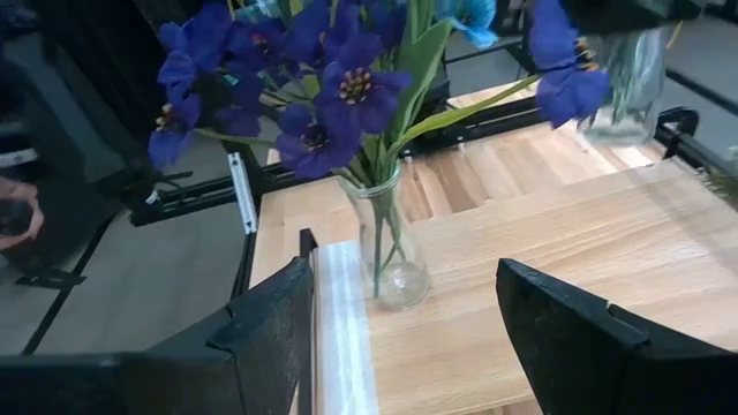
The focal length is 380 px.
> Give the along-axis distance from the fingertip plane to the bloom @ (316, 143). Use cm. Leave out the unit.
5.8
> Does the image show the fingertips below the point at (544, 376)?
No.
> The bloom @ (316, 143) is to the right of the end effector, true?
No.
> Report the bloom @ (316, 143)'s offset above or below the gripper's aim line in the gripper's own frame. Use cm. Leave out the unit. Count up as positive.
2.6
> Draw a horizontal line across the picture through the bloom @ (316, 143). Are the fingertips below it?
Yes.
